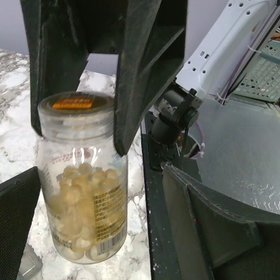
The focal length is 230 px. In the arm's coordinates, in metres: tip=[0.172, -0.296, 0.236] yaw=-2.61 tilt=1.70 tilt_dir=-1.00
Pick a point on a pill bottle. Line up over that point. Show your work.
Pill bottle: at (83, 192)
Spot straight below the gripper: (102, 171)
Error right in the picture ≈ -0.012 m
Error up in the picture ≈ -0.031 m
Picture right, in the arm's axes = (cos(yaw), sin(yaw)) = (cos(-2.61), sin(-2.61)) = (-0.862, -0.507)
Picture up, in the arm's axes = (-sin(yaw), cos(yaw)) = (0.507, -0.862)
Move = error right × picture right + error up × picture up = -0.012 × (-0.862, -0.507) + (-0.031) × (0.507, -0.862) = (-0.005, 0.033) m
New position = tip + move = (0.172, -0.296) + (-0.005, 0.033) = (0.167, -0.263) m
Length of the move = √((-0.005)² + 0.033²) = 0.033 m
Already lined up (within 0.02 m)? 0.033 ≥ 0.02, so no
